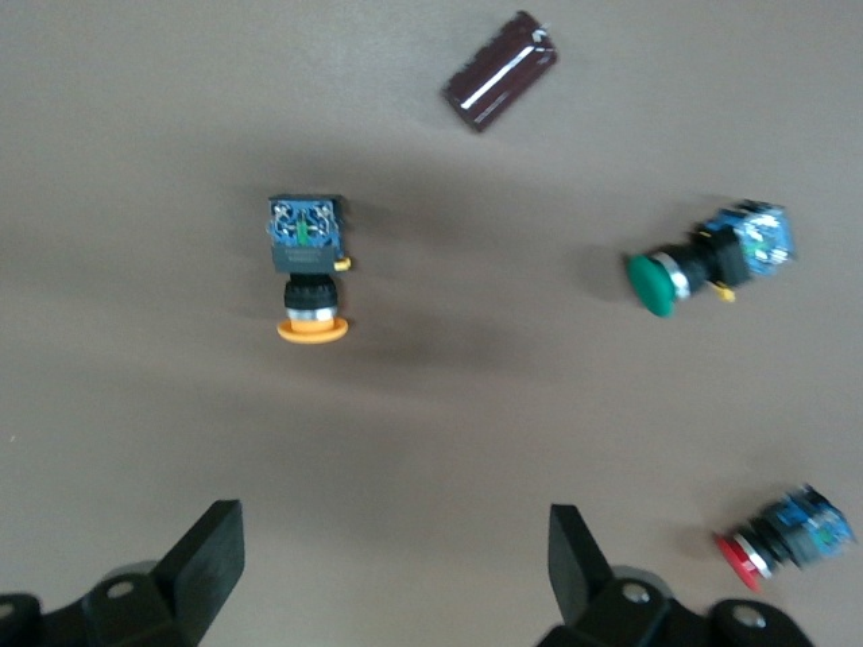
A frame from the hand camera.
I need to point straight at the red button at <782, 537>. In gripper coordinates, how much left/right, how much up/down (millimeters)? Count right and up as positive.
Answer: [250, -106]
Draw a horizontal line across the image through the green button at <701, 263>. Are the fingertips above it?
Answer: no
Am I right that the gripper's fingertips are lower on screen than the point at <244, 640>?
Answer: no
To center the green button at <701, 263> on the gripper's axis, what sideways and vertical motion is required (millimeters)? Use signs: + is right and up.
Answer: [157, 79]
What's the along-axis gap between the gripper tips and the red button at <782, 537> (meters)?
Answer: 0.176
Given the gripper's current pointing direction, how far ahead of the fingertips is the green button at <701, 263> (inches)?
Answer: 4.9
